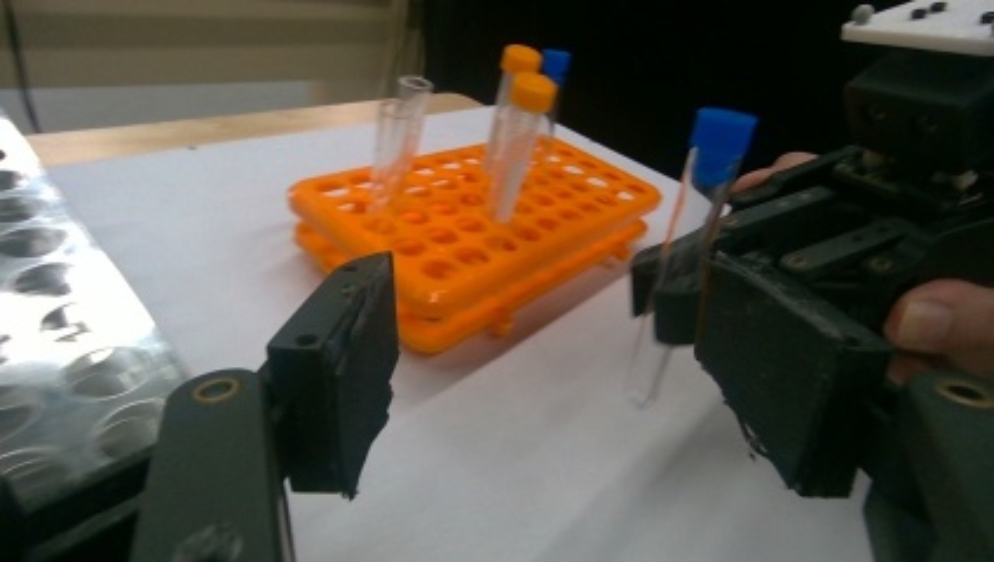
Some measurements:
Q: For my lab report, what is the width of the blue cap near (723, 125)?
A: 1.5 cm
Q: closer to camera: the orange cap near (533, 87) or the blue cap near (723, 125)?
A: The blue cap
Q: What's the span of the blue cap near (723, 125) along its longest direction?
A: 2.4 cm
